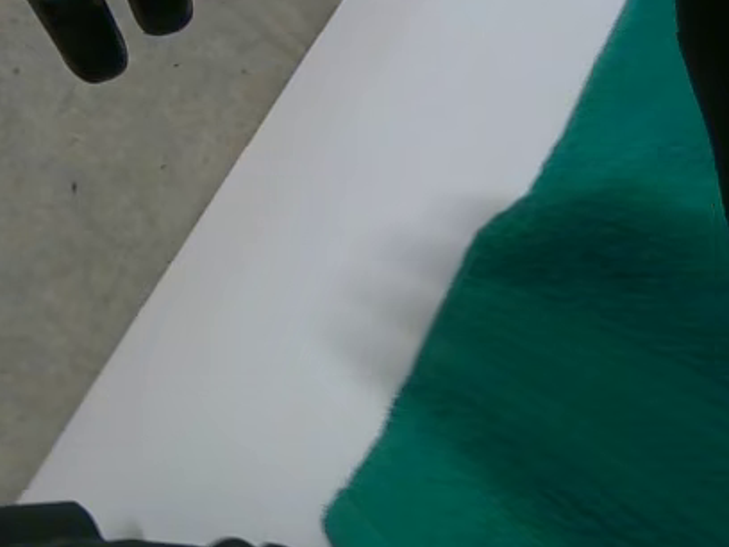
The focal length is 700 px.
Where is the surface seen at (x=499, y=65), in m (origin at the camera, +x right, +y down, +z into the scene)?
(0.068, -0.105, 0.347)

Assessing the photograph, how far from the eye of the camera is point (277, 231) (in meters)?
0.465

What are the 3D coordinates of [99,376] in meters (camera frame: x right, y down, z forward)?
(-0.226, 0.087, 0.603)

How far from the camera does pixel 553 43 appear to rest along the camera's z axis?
31.7cm

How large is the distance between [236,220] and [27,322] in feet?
0.635

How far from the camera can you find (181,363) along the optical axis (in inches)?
18.84

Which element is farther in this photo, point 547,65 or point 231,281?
point 231,281

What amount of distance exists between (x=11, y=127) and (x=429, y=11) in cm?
33.0

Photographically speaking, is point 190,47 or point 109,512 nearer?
point 109,512

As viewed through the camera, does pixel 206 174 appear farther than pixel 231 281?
Yes

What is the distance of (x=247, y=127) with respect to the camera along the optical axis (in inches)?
24.30

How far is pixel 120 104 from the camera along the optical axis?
56.6 cm

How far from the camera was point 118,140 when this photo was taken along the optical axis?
572 mm

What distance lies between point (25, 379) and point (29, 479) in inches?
3.45

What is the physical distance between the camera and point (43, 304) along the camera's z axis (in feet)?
1.878

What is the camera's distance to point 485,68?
355mm

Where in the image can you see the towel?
(658,429)
